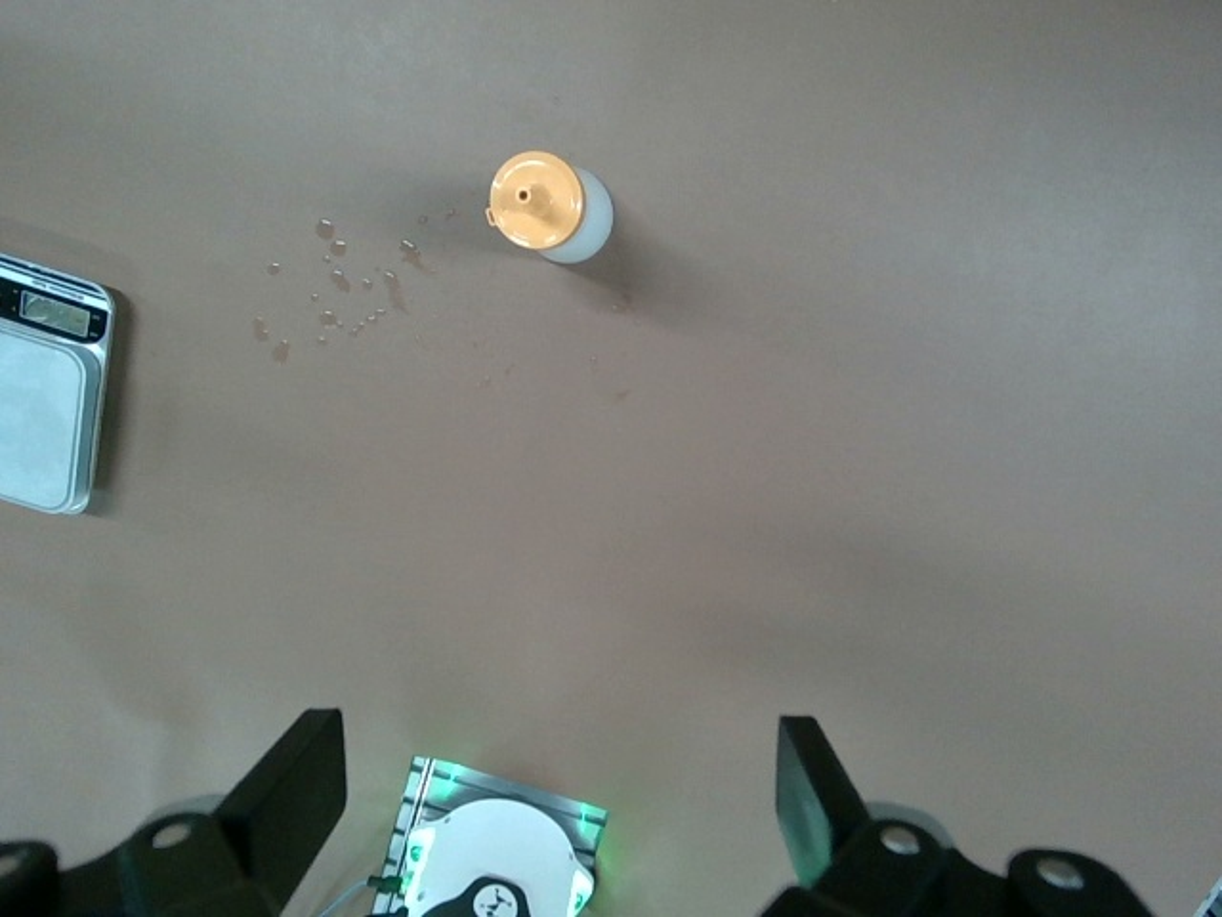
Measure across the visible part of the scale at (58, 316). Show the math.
Physical size ≈ 19.8 cm
Edges: (57, 272), (57, 512)
Apparent size = 512 − 272 = 240 px
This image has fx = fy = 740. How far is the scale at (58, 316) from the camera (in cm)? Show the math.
Distance from the camera = focal length × physical size / apparent size = 740 × 19.8 / 240 = 61.0 cm
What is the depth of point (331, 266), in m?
0.590
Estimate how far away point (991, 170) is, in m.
0.551
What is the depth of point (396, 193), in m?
0.573
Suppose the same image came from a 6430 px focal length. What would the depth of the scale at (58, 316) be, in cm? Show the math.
Distance from the camera = focal length × physical size / apparent size = 6430 × 19.8 / 240 = 530.5 cm
